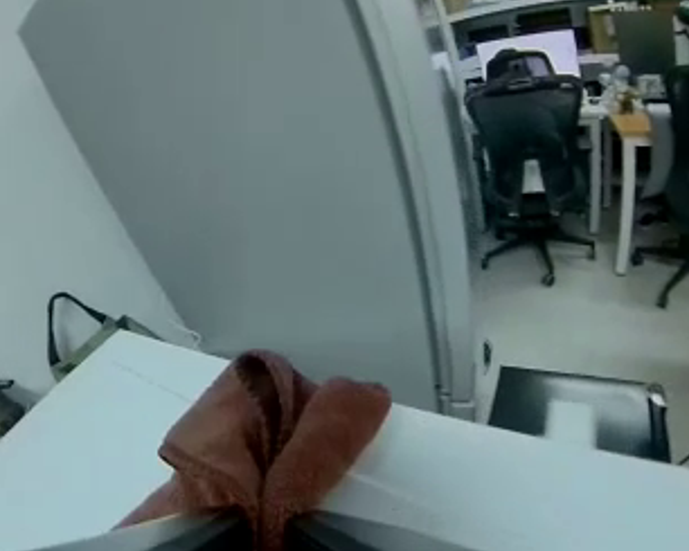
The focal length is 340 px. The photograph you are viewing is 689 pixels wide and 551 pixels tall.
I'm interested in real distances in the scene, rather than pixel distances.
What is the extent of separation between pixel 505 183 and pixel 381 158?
1.700 meters

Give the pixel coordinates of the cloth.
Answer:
(266, 446)

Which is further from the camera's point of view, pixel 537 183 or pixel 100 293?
pixel 537 183

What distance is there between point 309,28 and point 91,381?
41.1cm

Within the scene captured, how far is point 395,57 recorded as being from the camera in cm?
31.3

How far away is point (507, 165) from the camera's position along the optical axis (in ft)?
5.822

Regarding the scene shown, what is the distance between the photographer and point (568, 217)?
2072mm

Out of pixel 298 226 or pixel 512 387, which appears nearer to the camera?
pixel 298 226

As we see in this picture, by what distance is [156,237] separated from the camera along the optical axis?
55.6 cm

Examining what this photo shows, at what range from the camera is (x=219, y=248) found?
528 millimetres

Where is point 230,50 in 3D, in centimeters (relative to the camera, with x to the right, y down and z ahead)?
(-12.0, -26.6, 35.7)

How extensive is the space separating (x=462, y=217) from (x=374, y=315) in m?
0.199

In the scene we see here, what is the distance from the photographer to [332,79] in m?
0.352

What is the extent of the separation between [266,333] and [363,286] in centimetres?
22.4

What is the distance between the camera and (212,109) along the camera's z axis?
0.403 m

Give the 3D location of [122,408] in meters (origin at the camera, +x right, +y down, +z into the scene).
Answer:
(-0.163, 0.095, 0.204)

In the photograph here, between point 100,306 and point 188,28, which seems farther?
point 100,306

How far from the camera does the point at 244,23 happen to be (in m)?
0.337
